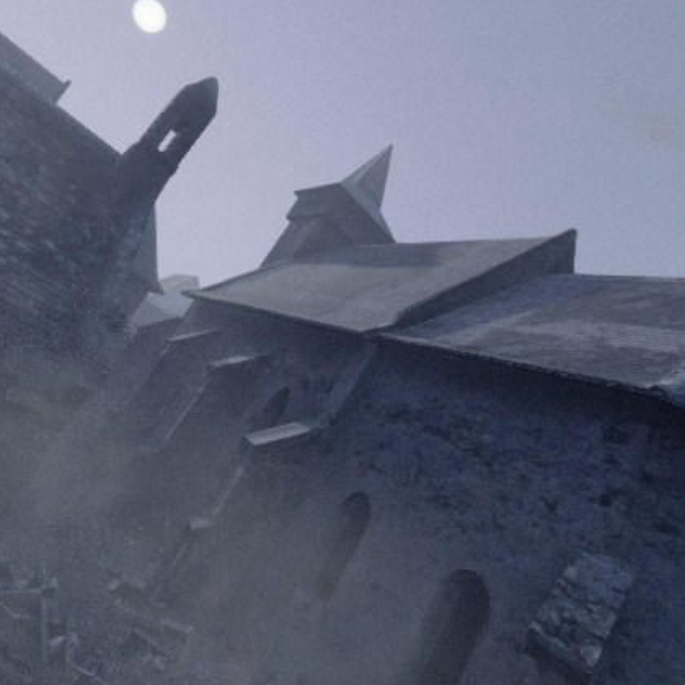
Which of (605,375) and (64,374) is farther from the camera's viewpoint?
(64,374)

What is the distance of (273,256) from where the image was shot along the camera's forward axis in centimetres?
2628

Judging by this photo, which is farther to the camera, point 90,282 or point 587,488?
point 90,282

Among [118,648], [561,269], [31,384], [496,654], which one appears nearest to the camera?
[496,654]

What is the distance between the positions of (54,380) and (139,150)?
851cm

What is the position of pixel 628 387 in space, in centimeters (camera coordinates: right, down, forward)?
(373, 58, 670)

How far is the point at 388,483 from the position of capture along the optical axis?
973cm

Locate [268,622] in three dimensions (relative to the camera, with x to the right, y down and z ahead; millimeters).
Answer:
(-1369, 5223, 10060)

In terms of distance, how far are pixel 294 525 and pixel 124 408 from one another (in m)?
8.97

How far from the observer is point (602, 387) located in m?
7.40

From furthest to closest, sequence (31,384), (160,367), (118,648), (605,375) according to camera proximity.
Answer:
(160,367)
(31,384)
(118,648)
(605,375)

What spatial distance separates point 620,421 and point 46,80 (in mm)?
29264

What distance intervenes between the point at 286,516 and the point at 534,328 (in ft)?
20.9

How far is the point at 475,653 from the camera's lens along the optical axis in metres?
7.28

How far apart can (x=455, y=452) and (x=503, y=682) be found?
3.35 metres

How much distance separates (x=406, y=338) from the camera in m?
11.1

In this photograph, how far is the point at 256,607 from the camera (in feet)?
34.4

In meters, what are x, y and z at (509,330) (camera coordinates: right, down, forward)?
(3.44, -0.26, 10.58)

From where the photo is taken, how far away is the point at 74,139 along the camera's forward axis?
15115mm

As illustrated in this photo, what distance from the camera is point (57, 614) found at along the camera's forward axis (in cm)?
828

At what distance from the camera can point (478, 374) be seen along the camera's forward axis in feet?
31.4

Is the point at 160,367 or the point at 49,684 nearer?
the point at 49,684

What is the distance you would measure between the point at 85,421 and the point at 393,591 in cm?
1713
